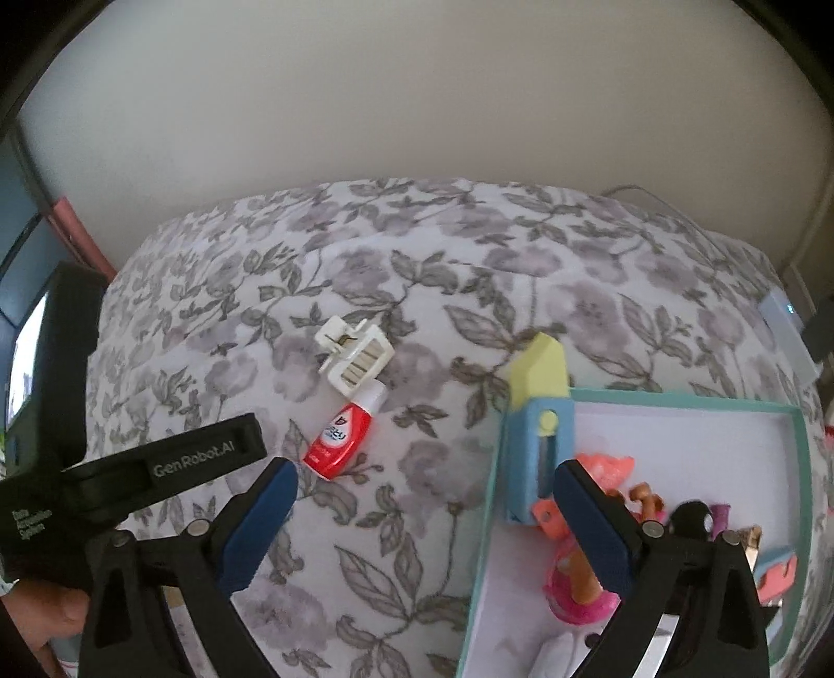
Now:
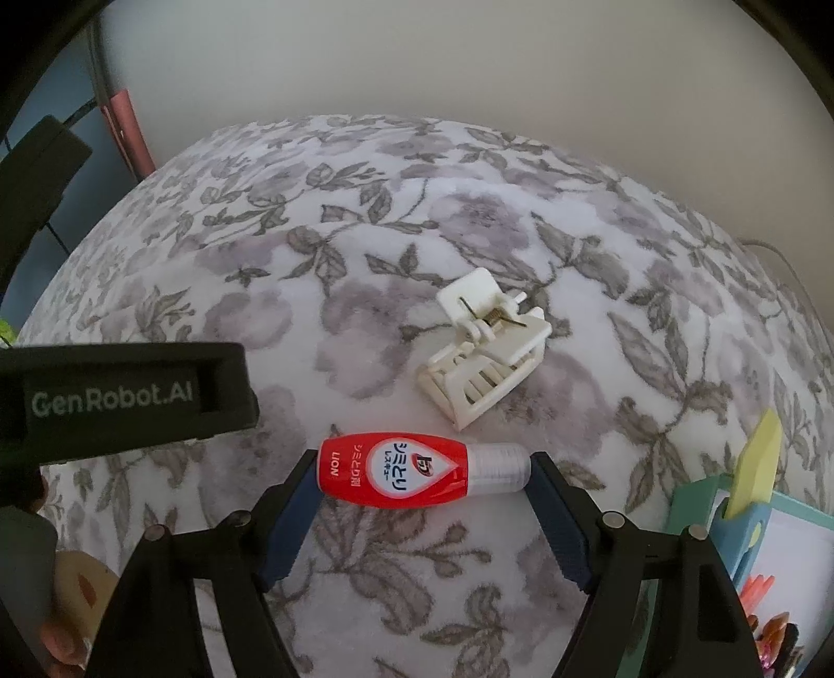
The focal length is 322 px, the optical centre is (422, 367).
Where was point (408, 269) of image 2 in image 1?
[316, 319]
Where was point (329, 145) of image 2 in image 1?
[254, 231]
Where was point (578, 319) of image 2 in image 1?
[422, 317]
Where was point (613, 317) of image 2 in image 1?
[448, 308]
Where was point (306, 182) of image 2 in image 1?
[244, 270]
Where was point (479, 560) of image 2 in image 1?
[376, 471]
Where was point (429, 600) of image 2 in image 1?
[355, 499]
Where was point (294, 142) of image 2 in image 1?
[227, 232]
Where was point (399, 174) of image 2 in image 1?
[303, 248]
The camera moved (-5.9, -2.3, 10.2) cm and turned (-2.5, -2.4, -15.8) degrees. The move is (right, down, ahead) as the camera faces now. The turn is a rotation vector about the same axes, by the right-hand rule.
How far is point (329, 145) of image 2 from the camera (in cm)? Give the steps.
In image 1: (254, 231)
Lens distortion: too large to triangulate
Depth by eye ≈ 28.3 cm
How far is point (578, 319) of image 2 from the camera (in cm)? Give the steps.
In image 1: (422, 317)
Lens distortion: too large to triangulate
Depth by eye ≈ 15.2 cm
